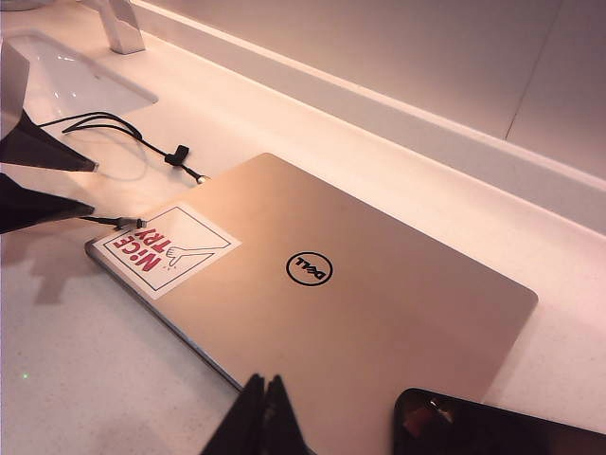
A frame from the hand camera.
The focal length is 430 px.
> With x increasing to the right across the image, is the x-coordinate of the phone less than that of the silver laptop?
no
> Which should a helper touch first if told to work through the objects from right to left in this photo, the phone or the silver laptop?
the phone
